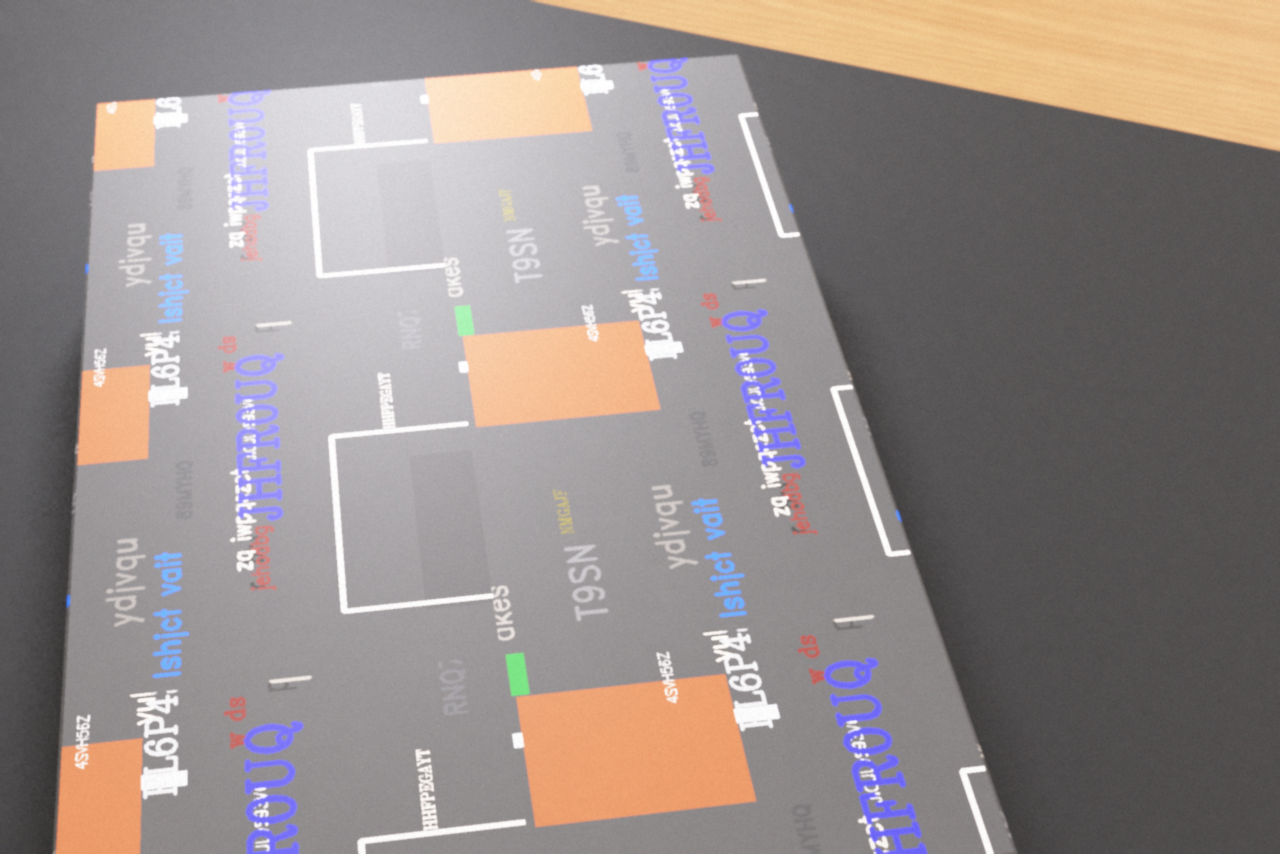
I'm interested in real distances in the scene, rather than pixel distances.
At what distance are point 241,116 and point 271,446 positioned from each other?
0.142 meters

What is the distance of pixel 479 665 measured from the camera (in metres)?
0.472

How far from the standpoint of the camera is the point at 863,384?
62.7cm

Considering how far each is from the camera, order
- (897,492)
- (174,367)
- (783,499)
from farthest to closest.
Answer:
(897,492)
(174,367)
(783,499)

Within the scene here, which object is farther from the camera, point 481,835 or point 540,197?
point 540,197

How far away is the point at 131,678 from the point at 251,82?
1.058 ft

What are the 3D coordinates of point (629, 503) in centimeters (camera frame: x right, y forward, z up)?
(-0.2, 51.0, -1.7)

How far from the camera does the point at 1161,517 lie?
0.586 m

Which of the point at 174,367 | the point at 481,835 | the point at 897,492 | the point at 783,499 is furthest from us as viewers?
the point at 897,492

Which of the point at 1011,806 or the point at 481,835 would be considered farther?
the point at 1011,806

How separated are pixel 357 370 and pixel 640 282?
0.078 metres

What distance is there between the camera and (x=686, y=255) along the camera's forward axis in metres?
0.581

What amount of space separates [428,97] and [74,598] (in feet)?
0.689

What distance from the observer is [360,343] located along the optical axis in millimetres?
553

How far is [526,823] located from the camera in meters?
0.440

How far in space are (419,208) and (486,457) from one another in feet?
0.335

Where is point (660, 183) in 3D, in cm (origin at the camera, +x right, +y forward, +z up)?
(0.6, 60.5, 6.6)

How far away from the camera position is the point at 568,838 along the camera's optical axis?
437 mm

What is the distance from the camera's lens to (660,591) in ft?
1.603

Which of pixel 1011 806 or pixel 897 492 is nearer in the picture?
pixel 1011 806

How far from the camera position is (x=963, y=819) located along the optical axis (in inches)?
17.37

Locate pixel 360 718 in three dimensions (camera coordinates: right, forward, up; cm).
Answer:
(-5.8, 46.0, -6.0)

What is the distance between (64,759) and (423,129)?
23.6cm
